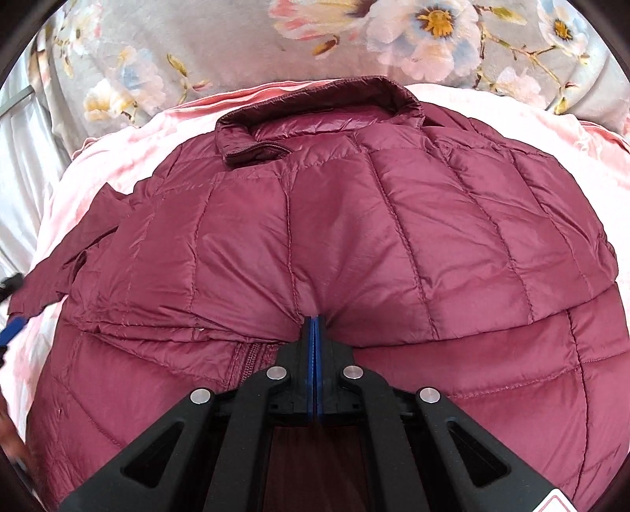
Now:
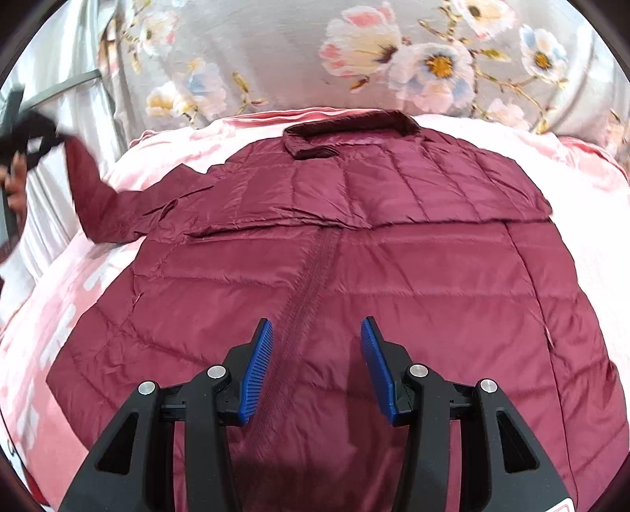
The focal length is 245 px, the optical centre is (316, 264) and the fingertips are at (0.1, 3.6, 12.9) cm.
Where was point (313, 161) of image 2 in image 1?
[242, 173]
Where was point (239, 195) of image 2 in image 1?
[133, 260]
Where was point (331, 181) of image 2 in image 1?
[258, 228]
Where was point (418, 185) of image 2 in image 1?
[423, 231]
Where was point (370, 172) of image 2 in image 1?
[329, 197]
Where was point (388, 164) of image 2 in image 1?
[364, 176]
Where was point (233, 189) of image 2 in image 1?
[133, 240]
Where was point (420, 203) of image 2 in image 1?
[426, 287]
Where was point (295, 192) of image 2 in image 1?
[198, 261]
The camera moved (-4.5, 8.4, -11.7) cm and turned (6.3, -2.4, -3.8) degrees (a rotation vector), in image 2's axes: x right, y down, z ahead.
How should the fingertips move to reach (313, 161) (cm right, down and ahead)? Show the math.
Same point in image 1: (242, 173)
Lens distortion: small
Without the rotation = (242, 173) rotated by (-6.3, 2.4, 3.8) degrees = (260, 199)
Disparity in x = 260 − 313 = -53 px
Pixels from centre = 260 − 316 = -56 px
Depth = (focal length × move right − pixels from centre × move ahead) / disparity = (245 × (-4.5) − (-56) × (-11.7)) / (-53) = (-1102.5 − 655.2) / (-53) = -1757.7 / (-53) = 33.2 cm
Right of the camera ≈ -0.5 cm
Down from the camera ≈ -14.9 cm
From the fingertips = (right, down, depth) − fingertips = (-0.5, -14.9, 33.2) − (0.1, 3.6, 12.9) = (-0.6, -18.5, 20.3) cm
Between the fingers? no
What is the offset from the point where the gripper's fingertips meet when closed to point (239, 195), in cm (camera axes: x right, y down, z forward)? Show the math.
Same point in image 1: (133, 260)
Lens distortion: too large to triangulate
Depth ≈ 29.5 cm
Right of the camera ≈ -9.9 cm
Down from the camera ≈ -8.8 cm
From the fingertips = (right, down, depth) − fingertips = (-9.9, -8.8, 29.5) − (0.1, 3.6, 12.9) = (-10.0, -12.4, 16.6) cm
Between the fingers? no
